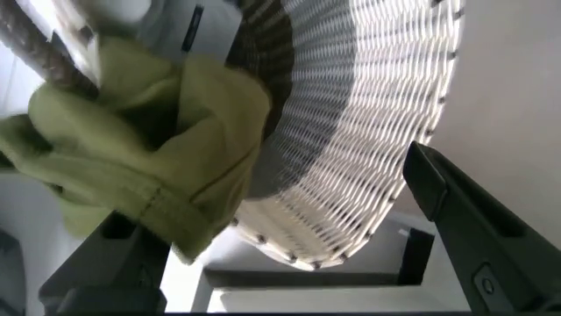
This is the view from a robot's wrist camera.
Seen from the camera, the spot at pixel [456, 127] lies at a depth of 808 mm.
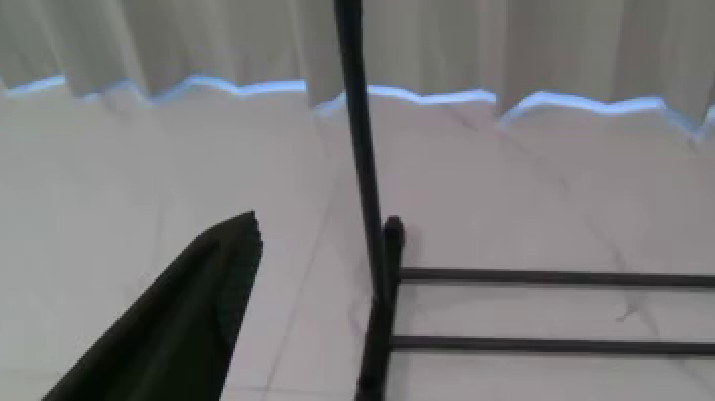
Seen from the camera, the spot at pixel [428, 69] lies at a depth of 1482 mm.
